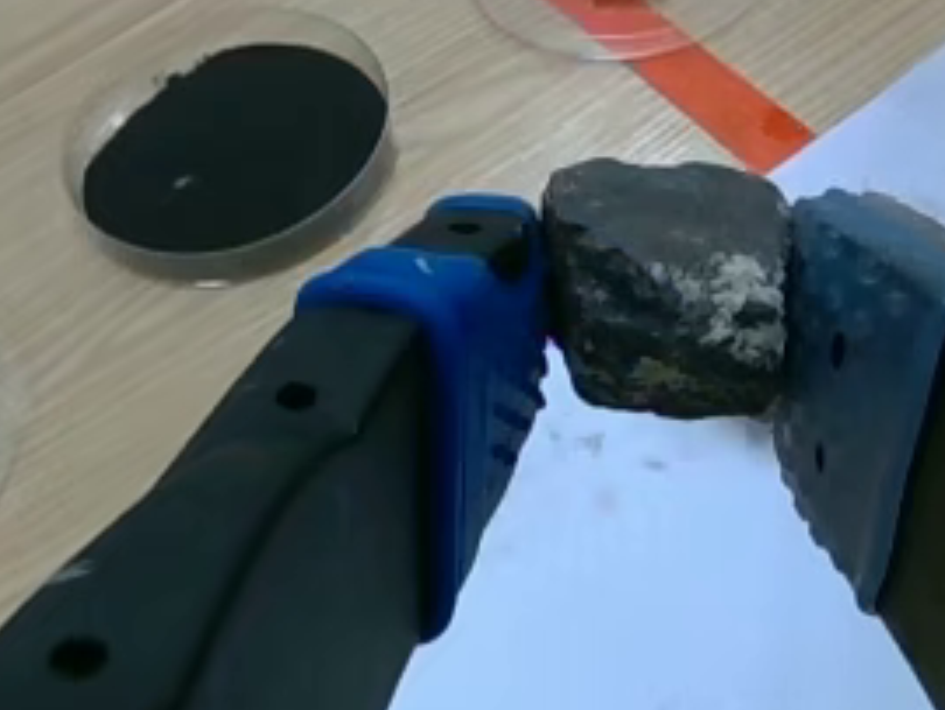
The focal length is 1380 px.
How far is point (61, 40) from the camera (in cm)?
40.7
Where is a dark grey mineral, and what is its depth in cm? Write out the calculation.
Location: (670, 278)
Edge pixels: (666, 166), (666, 414)
Apparent span = 414 - 166 = 248 px
Physical span ≈ 2.6 cm
Distance = focal length * physical span / apparent span = 1380 * 2.6 / 248 = 14.5 cm
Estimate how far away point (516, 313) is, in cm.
13.5
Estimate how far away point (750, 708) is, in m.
0.27
